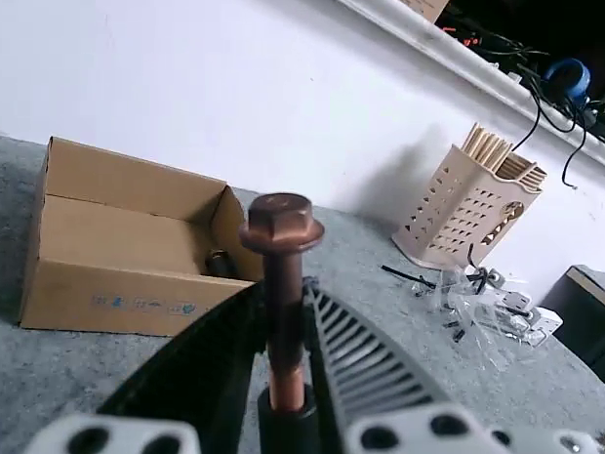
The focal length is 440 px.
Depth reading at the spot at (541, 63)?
The camera is 1022 millimetres from the spot at (541, 63).

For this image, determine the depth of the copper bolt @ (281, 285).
Looks like 113 millimetres.

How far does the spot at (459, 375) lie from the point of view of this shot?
Estimated at 423 millimetres.

